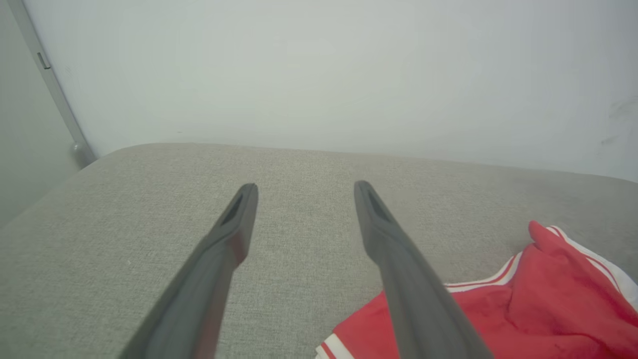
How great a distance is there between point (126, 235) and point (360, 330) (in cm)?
25.1

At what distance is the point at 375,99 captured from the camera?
0.556m

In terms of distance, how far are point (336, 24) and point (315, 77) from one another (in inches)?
4.32

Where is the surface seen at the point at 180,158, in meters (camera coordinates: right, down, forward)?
(-0.222, -0.022, 0.395)

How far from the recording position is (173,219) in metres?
0.274

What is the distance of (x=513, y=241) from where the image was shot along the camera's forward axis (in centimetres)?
27.4

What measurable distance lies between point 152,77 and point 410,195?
60.0cm

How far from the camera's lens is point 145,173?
0.350m

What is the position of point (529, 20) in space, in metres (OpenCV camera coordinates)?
(0.426, -0.305, 0.460)

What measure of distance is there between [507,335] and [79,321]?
33.5 centimetres

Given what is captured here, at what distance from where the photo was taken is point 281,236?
261 mm

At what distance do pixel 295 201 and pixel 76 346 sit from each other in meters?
0.227

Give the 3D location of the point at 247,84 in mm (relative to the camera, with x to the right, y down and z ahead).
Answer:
(-155, -198, 547)

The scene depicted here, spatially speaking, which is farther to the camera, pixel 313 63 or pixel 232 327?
pixel 313 63

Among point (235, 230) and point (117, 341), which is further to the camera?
point (117, 341)

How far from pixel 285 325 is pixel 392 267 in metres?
0.159

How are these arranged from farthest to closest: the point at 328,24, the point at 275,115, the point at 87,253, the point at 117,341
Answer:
1. the point at 275,115
2. the point at 328,24
3. the point at 87,253
4. the point at 117,341

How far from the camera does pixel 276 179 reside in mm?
348

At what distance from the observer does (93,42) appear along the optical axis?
1.655 ft

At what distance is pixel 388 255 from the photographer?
7.2cm

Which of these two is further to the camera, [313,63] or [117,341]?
[313,63]

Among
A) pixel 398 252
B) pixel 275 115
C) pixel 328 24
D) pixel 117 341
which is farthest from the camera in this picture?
pixel 275 115

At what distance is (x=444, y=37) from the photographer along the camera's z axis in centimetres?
48.4
